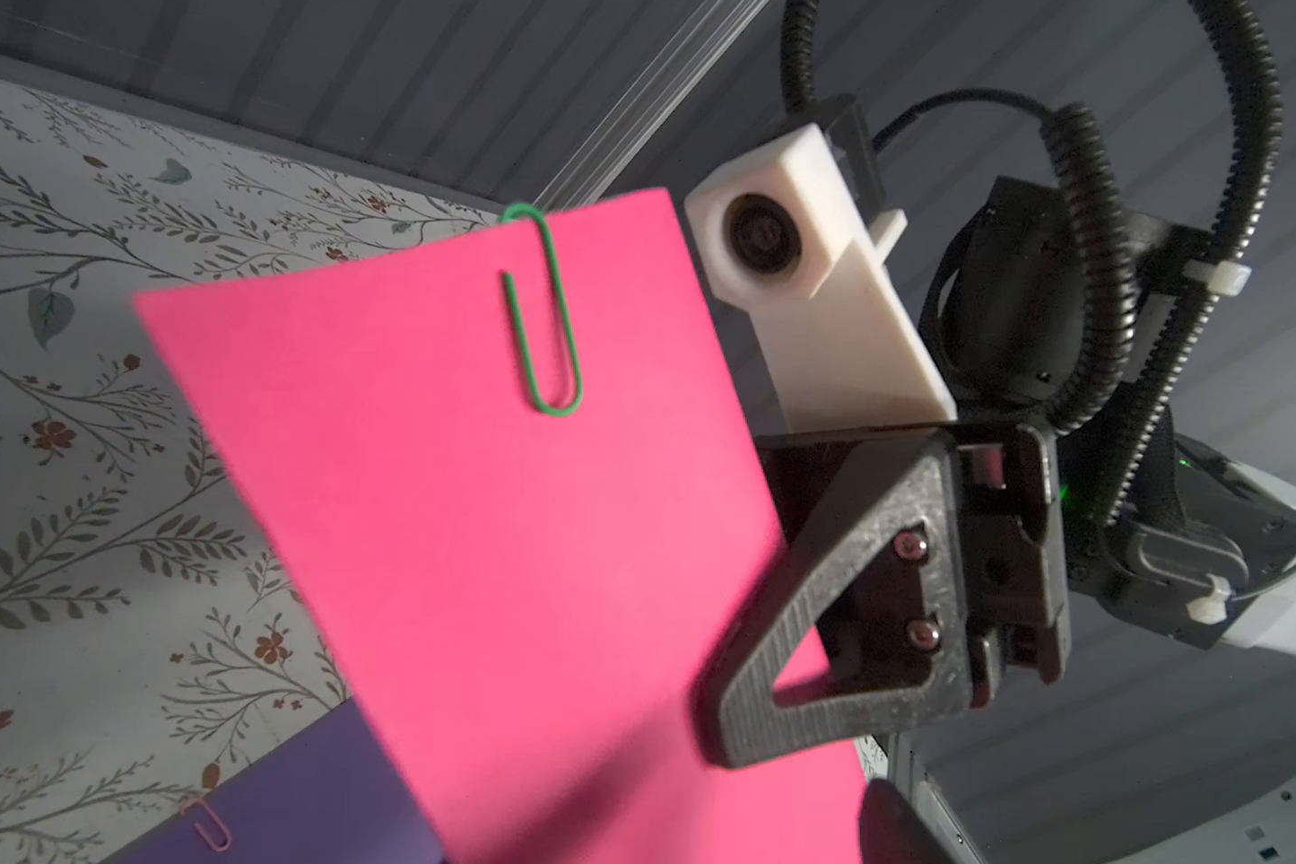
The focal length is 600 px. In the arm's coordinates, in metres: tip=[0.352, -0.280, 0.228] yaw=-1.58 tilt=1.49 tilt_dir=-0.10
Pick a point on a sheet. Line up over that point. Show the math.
Sheet: at (530, 537)
Spot straight below the gripper: (666, 822)
Offset right in the picture ≈ -0.045 m
Offset up in the picture ≈ 0.015 m
Picture right, in the arm's axes = (cos(yaw), sin(yaw)) = (cos(-1.58), sin(-1.58)) = (-0.009, -1.000)
Picture up, in the arm's axes = (-sin(yaw), cos(yaw)) = (1.000, -0.009)
Move = offset right * picture right + offset up * picture up = -0.045 * (-0.009, -1.000) + 0.015 * (1.000, -0.009) = (0.015, 0.045) m
Goal = tip + move = (0.352, -0.280) + (0.015, 0.045) = (0.367, -0.235) m
Length of the move = sqrt(0.015^2 + 0.045^2) = 0.047 m
Lined up before the move (within 0.02 m)? 0.047 >= 0.02, so no
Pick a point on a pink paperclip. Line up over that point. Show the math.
Pink paperclip: at (212, 821)
Spot straight below the gripper: (666, 822)
Offset right in the picture ≈ -0.027 m
Offset up in the picture ≈ 0.064 m
Picture right, in the arm's axes = (cos(yaw), sin(yaw)) = (cos(-1.58), sin(-1.58)) = (-0.009, -1.000)
Picture up, in the arm's axes = (-sin(yaw), cos(yaw)) = (1.000, -0.009)
Move = offset right * picture right + offset up * picture up = -0.027 * (-0.009, -1.000) + 0.064 * (1.000, -0.009) = (0.064, 0.026) m
Goal = tip + move = (0.352, -0.280) + (0.064, 0.026) = (0.416, -0.254) m
Length of the move = sqrt(0.064^2 + 0.026^2) = 0.069 m
Lined up before the move (within 0.02 m)? 0.069 >= 0.02, so no
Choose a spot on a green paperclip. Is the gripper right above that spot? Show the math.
Green paperclip: at (543, 311)
Spot straight below the gripper: (666, 822)
Offset right in the picture ≈ -0.061 m
Offset up in the picture ≈ 0.035 m
Picture right, in the arm's axes = (cos(yaw), sin(yaw)) = (cos(-1.58), sin(-1.58)) = (-0.009, -1.000)
Picture up, in the arm's axes = (-sin(yaw), cos(yaw)) = (1.000, -0.009)
Move = offset right * picture right + offset up * picture up = -0.061 * (-0.009, -1.000) + 0.035 * (1.000, -0.009) = (0.036, 0.061) m
Goal = tip + move = (0.352, -0.280) + (0.036, 0.061) = (0.388, -0.219) m
Length of the move = sqrt(0.036^2 + 0.061^2) = 0.071 m
Lined up (within 0.02 m)? 0.071 >= 0.02, so no
